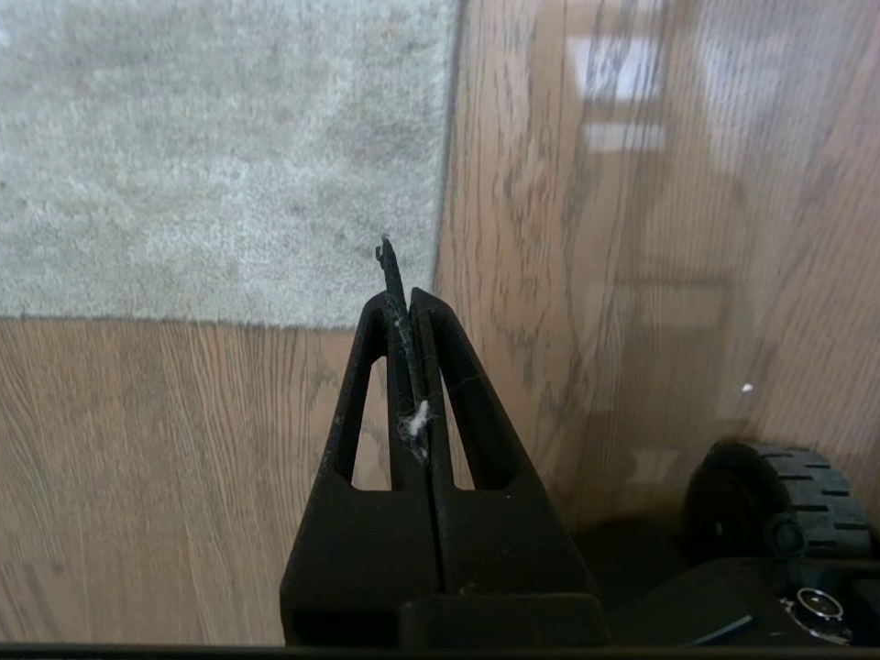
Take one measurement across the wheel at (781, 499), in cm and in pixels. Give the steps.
Real span: about 13.7 cm
Endpoints: (685, 501), (853, 499)
Apparent span = sqrt((853 - 685)^2 + (501 - 499)^2) = 168 px
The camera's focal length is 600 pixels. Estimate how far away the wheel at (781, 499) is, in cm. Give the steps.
Distance from the camera = focal length * real span / apparent span = 600 * 13.7 / 168 = 48.9 cm
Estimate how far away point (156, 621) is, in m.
0.655
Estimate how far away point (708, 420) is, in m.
0.535
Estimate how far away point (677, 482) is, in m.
0.563
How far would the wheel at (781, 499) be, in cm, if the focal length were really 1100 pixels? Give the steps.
Distance from the camera = focal length * real span / apparent span = 1100 * 13.7 / 168 = 89.7 cm
